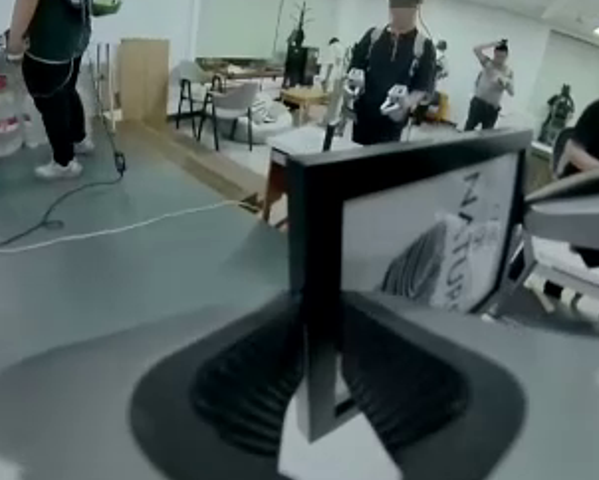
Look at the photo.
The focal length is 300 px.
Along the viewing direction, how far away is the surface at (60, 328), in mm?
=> About 959 mm from the camera.
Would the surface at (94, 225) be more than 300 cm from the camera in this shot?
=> No
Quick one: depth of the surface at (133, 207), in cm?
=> Roughly 155.8 cm from the viewpoint.
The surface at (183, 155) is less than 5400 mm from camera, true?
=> Yes
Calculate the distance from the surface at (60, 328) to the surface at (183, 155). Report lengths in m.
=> I get 1.626 m.
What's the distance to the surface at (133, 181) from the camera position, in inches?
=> Somewhere near 68.8 in.
